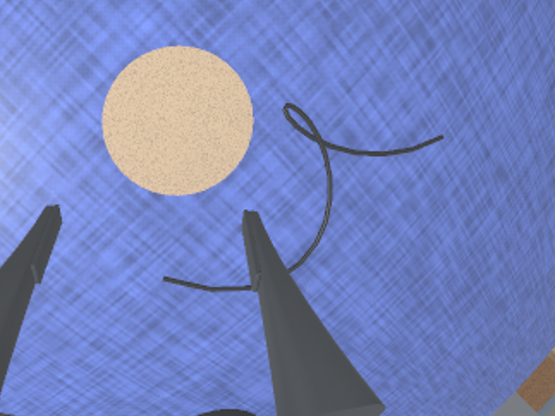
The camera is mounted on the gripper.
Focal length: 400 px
Depth-wise, which is further back, pixel <451, 214> or the coaster seen at <177, 121>?
Answer:
pixel <451, 214>
Work out which of pixel <138, 305> and pixel <449, 227> is closer to the camera.
Answer:
pixel <138, 305>
how far is it pixel <188, 189> to the coaster seen at <177, 121>
Answer:
4.6 centimetres
how much further is pixel <461, 286> than pixel <188, 189> from the cam
Answer:
14.1 centimetres
Quick one: how much further out is pixel <473, 145> than pixel <4, 155>?
Answer:
12.1 centimetres
How far is pixel <451, 214> to pixel <4, 155>?
Answer:
36.5 centimetres
